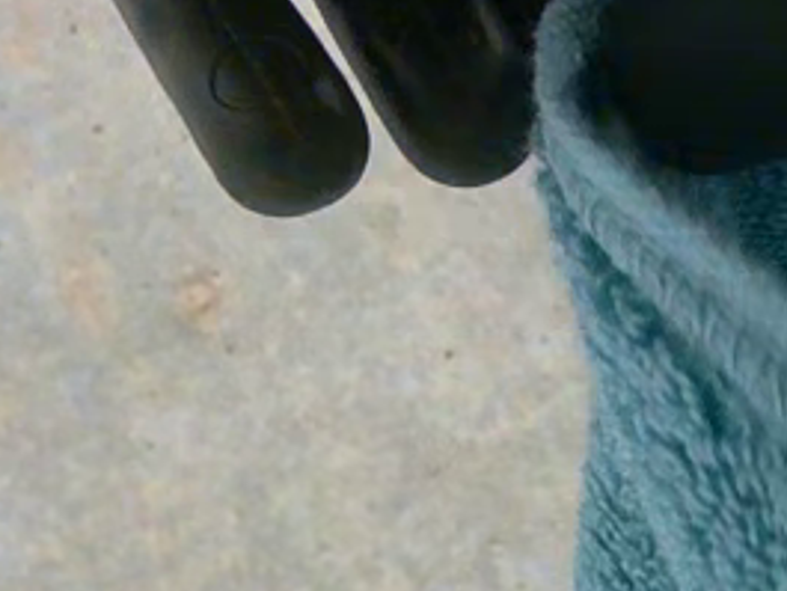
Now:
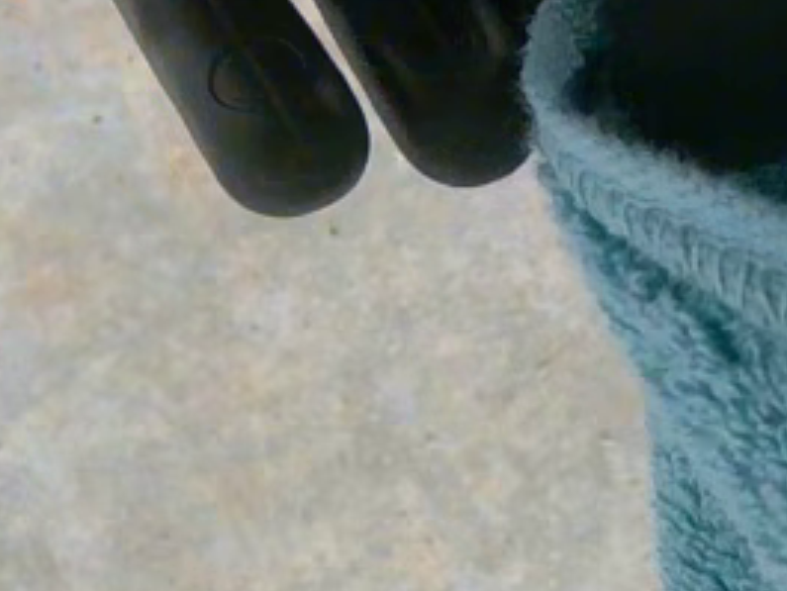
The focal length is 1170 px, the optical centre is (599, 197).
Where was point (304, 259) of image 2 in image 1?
[200, 377]
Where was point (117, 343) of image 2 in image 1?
[12, 463]
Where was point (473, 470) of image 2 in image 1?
[366, 579]
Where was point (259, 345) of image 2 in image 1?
[155, 463]
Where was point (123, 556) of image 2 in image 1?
out of view
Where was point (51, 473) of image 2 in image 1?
out of view
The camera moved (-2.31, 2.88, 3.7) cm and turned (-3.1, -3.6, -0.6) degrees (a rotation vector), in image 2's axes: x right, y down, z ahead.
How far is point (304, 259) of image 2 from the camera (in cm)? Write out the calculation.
Match in image 1: (200, 377)
Lens distortion: small
With the camera's turn undone = (200, 377) rotated by (3.1, 3.6, 0.6) degrees = (281, 306)
Parallax in y = 306 - 259 = 47 px
Pixels from centre = 306 - 197 = 109 px
Depth = (focal length × move down - pixels from centre × move ahead) / parallax = (1170 × 2.88 - 109 × 3.7) / 47 = (3369.6 - 403.3) / 47 = 2966.3 / 47 = 63.1 cm
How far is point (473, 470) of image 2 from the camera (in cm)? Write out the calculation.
Match in image 1: (366, 579)
Lens distortion: small
With the camera's turn undone = (366, 579) rotated by (3.1, 3.6, 0.6) degrees = (441, 505)
Parallax in y = 505 - 470 = 35 px
Pixels from centre = 505 - 197 = 308 px
Depth = (focal length × move down - pixels from centre × move ahead) / parallax = (1170 × 2.88 - 308 × 3.7) / 35 = (3369.6 - 1139.6) / 35 = 2230 / 35 = 63.7 cm
